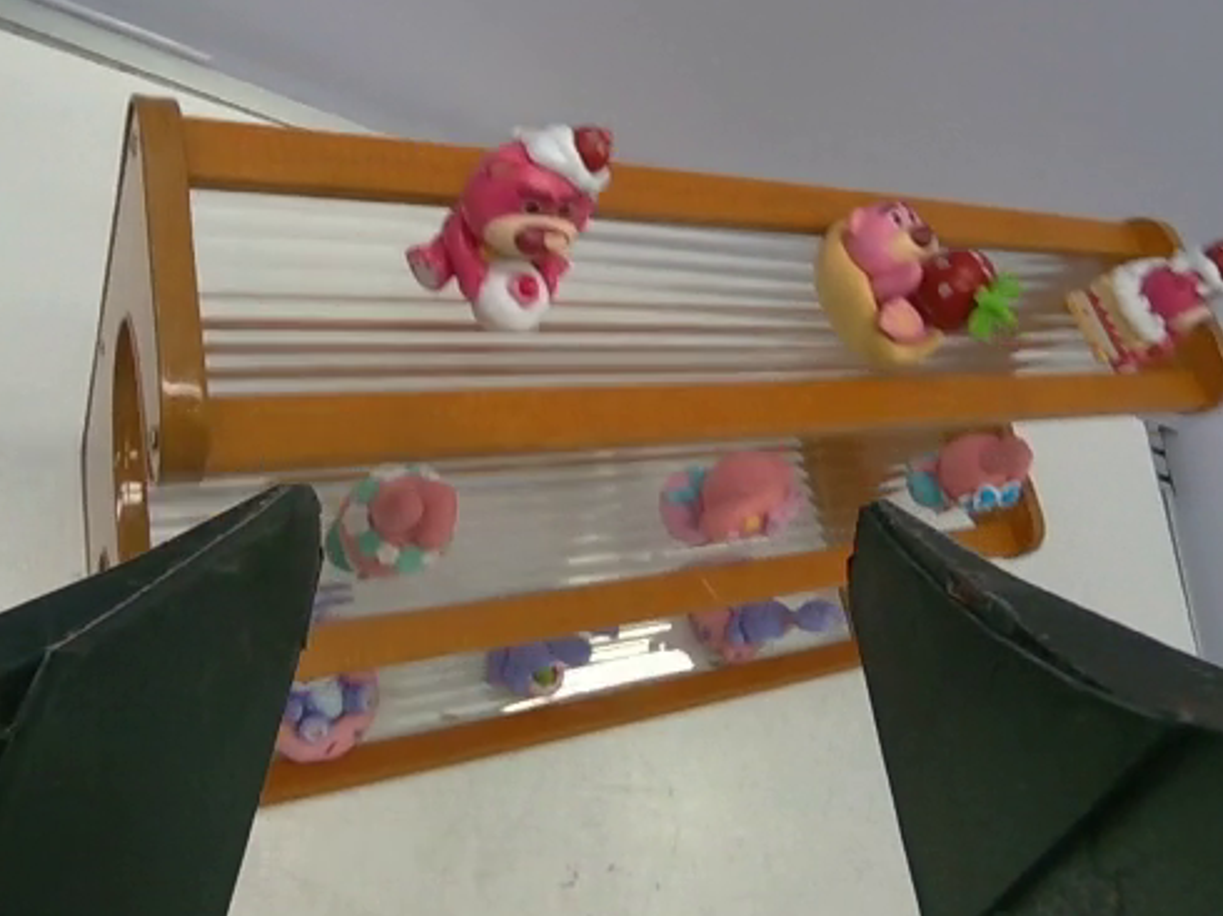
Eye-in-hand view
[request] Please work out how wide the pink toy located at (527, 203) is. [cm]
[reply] About 3.3 centimetres.
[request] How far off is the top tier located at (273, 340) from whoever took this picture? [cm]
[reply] About 27.3 centimetres.
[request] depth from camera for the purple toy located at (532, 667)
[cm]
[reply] About 52.5 centimetres.
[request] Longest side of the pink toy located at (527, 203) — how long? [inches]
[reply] About 2.3 inches.
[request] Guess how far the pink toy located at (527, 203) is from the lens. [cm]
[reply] About 26.6 centimetres.
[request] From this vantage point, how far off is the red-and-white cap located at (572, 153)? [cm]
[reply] About 26.3 centimetres.
